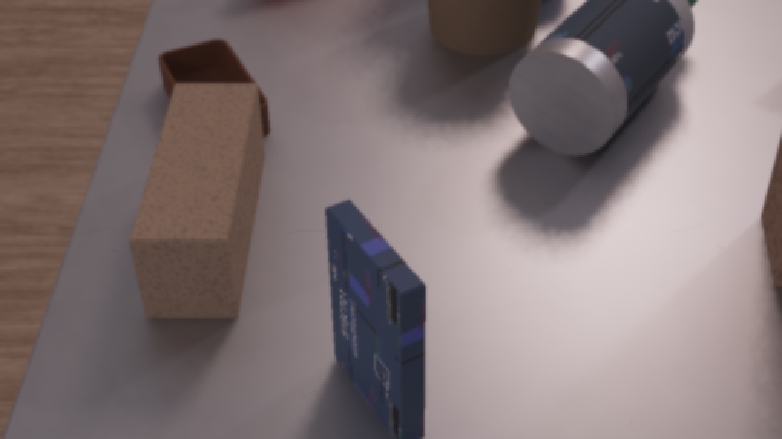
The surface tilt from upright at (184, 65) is 1°.
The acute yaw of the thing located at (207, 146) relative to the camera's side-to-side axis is 89°.
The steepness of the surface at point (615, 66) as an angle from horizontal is 44°.
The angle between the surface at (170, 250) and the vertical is 0°.
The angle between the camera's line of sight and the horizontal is 41°.
